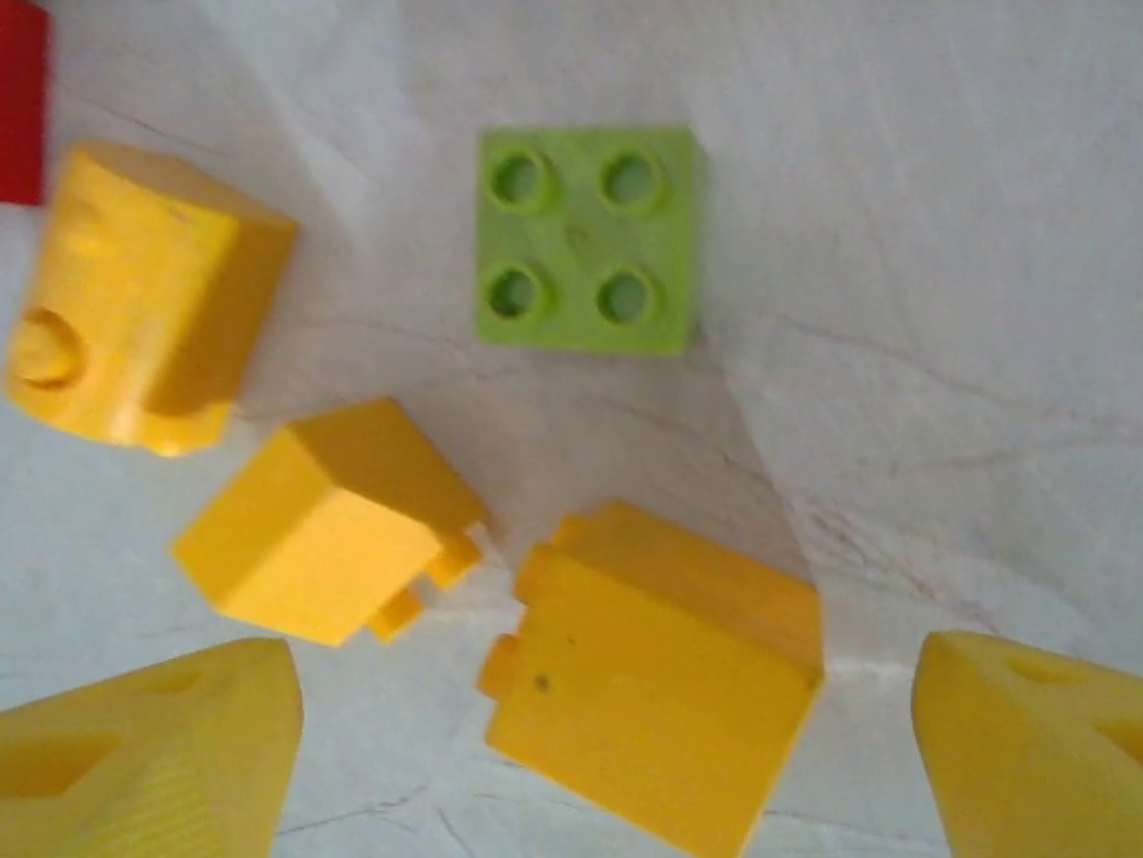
Prompt: I'd like the distance from the camera to the small green plastic brick. Use millimetres.
Response: Estimated at 114 mm.

Prompt: Can I get the width of the small green plastic brick in millimetres?
Response: Somewhere near 32 mm.

